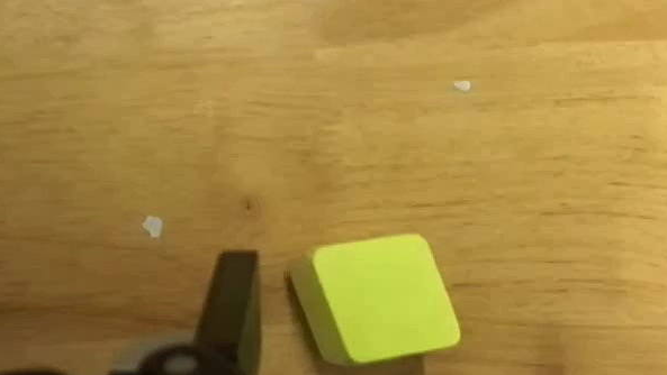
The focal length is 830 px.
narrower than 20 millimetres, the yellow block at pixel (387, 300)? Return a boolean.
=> false
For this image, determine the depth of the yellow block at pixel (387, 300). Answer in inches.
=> 8.3 inches
